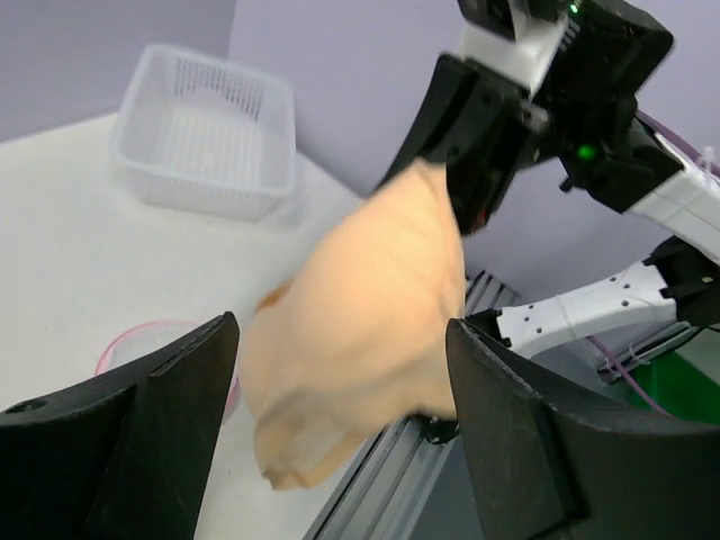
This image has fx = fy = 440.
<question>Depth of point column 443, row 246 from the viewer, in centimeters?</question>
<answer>22.5 centimeters</answer>
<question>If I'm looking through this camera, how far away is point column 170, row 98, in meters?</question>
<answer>0.829 meters</answer>
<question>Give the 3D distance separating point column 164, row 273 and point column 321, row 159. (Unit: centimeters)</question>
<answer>45.4 centimeters</answer>
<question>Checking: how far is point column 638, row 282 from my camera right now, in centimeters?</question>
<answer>50.1 centimeters</answer>
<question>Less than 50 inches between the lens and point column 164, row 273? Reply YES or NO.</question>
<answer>YES</answer>
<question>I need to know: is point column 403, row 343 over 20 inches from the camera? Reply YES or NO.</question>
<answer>NO</answer>
